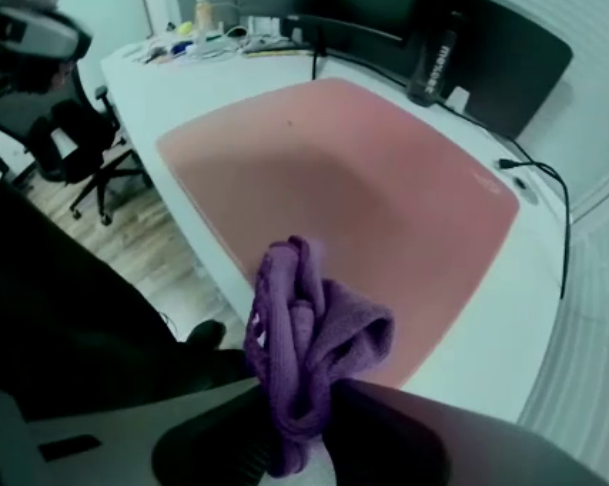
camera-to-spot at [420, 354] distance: 148 mm
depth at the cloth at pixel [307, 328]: 98 mm
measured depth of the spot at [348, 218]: 214 mm
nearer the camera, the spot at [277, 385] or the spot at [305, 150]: the spot at [277, 385]
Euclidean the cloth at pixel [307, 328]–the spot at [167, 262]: 1163 mm
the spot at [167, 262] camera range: 1013 mm
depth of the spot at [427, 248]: 201 mm
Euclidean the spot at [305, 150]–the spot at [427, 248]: 186 mm
